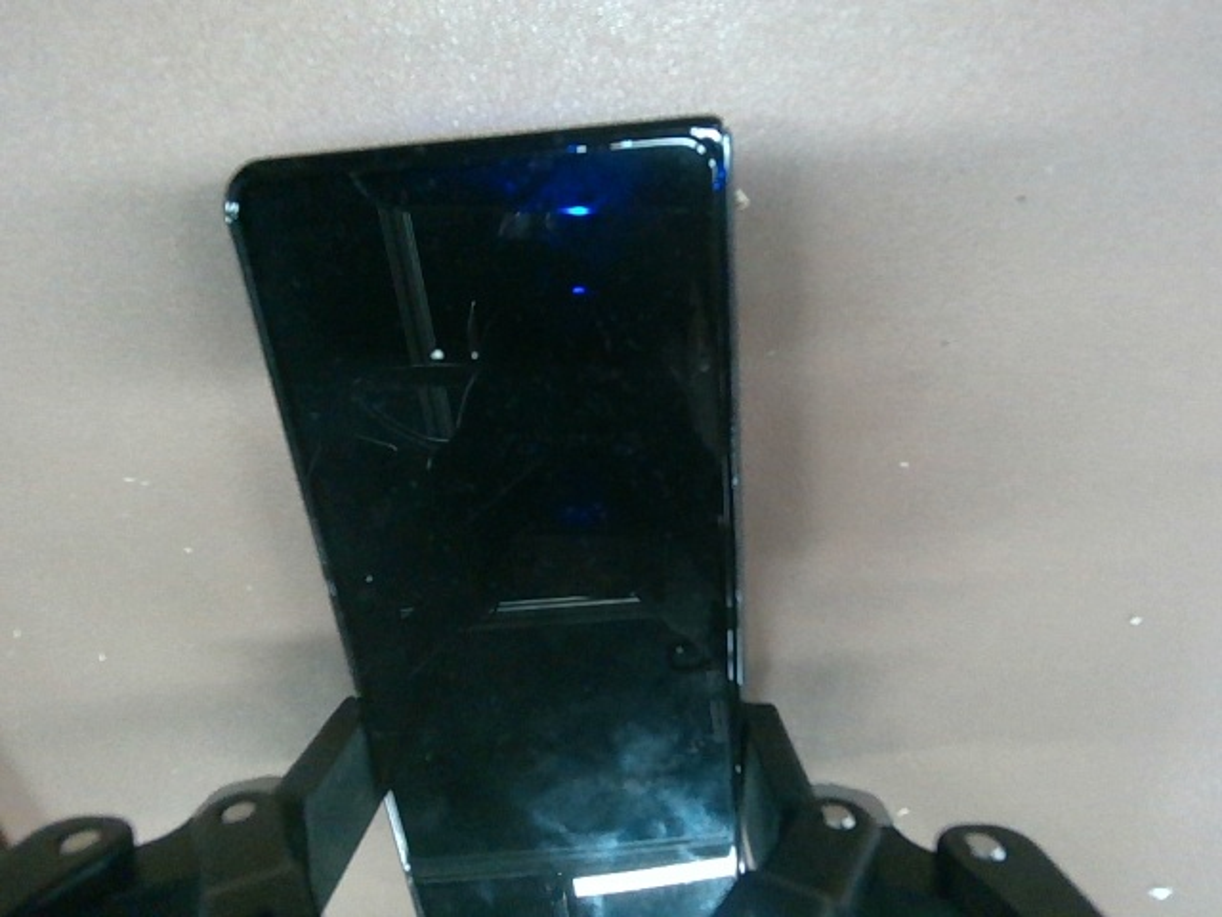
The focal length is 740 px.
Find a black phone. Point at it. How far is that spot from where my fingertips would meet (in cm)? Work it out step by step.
Where the fingertips would meet: pixel (567, 730), depth ≈ 16.4 cm
Black phone: pixel (493, 316), depth ≈ 10.8 cm
Forward = object depth − fingertip depth = 10.8 − 16.4 = -5.6 cm
Right of the fingertips ≈ -0.7 cm
Down from the fingertips ≈ -8.1 cm
Straight-line distance = √(forward² + right² + down²) = √((-5.6)² + (-0.7)² + (-8.1)²) = 9.9 cm
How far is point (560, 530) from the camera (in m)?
0.122
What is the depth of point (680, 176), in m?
0.100
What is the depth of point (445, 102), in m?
0.108
